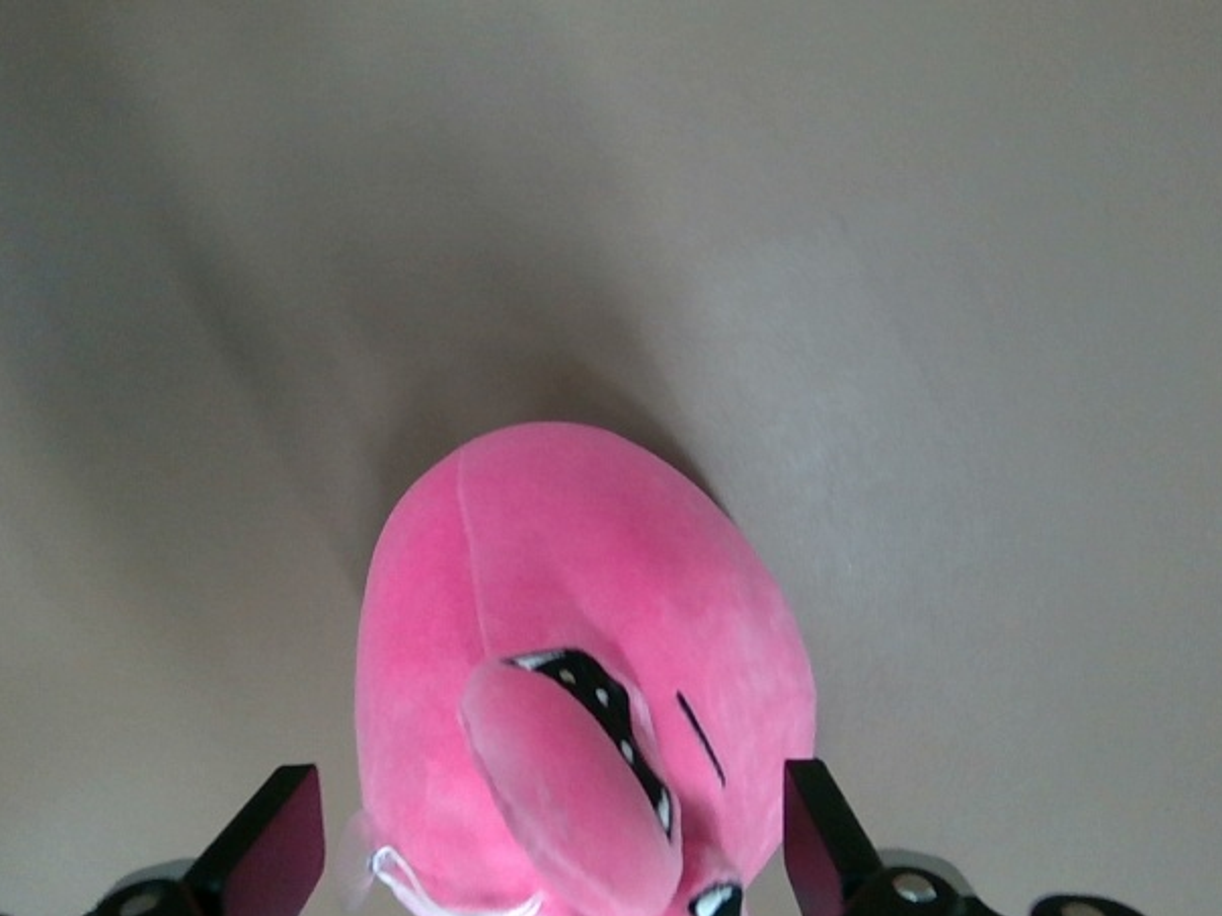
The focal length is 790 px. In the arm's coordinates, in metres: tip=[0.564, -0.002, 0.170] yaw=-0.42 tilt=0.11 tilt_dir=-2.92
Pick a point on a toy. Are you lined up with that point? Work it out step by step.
Toy: at (580, 690)
Where the gripper would land: (553, 775)
Error right in the picture ≈ 0.005 m
Error up in the picture ≈ 0.014 m
Picture right, in the arm's axes = (cos(yaw), sin(yaw)) = (cos(-0.42), sin(-0.42)) = (0.913, -0.408)
Picture up, in the arm's axes = (-sin(yaw), cos(yaw)) = (0.408, 0.913)
Move = error right × picture right + error up × picture up = 0.005 × (0.913, -0.408) + 0.014 × (0.408, 0.913) = (0.010, 0.011) m
Goal = tip + move = (0.564, -0.002) + (0.010, 0.011) = (0.574, 0.009) m
Length of the move = √(0.010² + 0.011²) = 0.015 m
Lined up (within 0.02 m)? 0.015 < 0.02, so yes
